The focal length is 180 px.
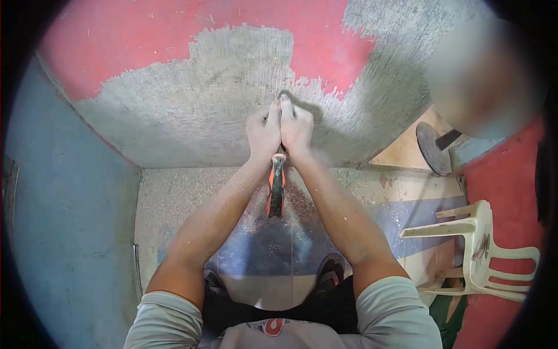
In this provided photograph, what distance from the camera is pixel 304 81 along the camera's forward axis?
1.079 feet

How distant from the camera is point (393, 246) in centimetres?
70.2

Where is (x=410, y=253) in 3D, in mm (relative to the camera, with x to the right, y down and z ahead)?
(696, 377, 687)

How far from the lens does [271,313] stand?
60.1 centimetres

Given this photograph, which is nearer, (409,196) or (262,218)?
(262,218)

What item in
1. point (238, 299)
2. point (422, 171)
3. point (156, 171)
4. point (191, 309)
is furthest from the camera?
point (422, 171)

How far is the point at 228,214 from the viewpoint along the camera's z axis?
0.308m

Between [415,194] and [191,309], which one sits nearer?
[191,309]

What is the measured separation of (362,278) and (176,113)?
0.545 metres

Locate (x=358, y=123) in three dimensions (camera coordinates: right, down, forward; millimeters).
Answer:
(237, -169, 462)

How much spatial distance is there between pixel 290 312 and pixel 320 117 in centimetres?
75.7

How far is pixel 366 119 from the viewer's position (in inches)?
17.52

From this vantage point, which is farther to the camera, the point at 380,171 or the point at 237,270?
the point at 380,171

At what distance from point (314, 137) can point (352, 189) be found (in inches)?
14.73

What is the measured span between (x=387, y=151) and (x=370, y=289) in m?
0.792

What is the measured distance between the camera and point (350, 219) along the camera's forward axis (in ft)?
0.951

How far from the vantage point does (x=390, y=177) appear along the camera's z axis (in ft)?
2.649

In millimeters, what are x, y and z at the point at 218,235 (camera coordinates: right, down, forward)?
(-105, 95, 296)

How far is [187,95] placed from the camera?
0.338 meters

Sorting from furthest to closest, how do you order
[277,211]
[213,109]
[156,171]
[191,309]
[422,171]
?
[422,171]
[156,171]
[213,109]
[277,211]
[191,309]

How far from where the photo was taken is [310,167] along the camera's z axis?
0.332 metres

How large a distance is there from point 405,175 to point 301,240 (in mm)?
680

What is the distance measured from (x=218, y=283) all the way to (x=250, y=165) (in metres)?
0.541
